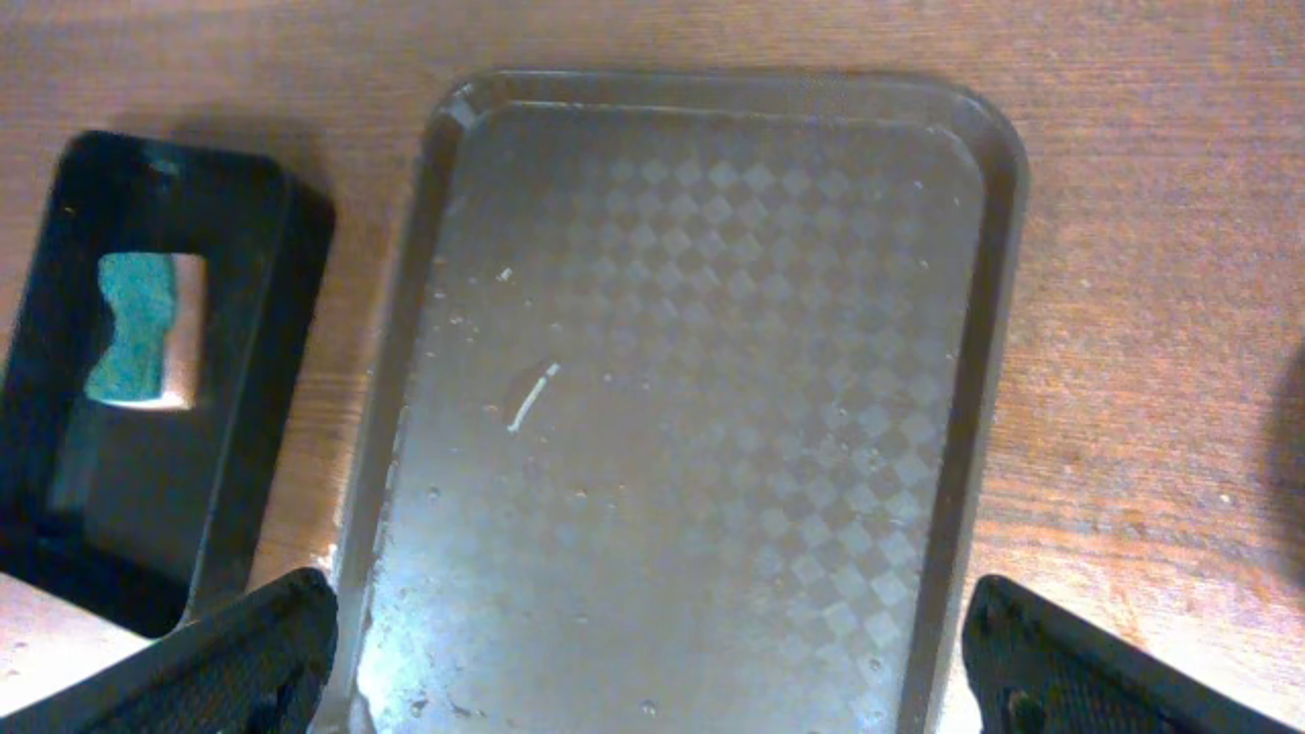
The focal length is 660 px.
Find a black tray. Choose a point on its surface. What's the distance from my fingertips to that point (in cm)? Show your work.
Where the fingertips would meet: at (645, 607), depth ≈ 9.5 cm
Black tray: at (133, 488), depth ≈ 41.9 cm
Forward = object depth - fingertip depth = 41.9 - 9.5 = 32.4 cm
Right of the fingertips ≈ -32.8 cm
Down from the fingertips ≈ 4.4 cm
Distance = √(forward² + right² + down²) = √(32.4² + (-32.8)² + 4.4²) = 46.3 cm
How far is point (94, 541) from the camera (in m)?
0.423
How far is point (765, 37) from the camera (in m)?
0.338
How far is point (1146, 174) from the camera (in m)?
0.283
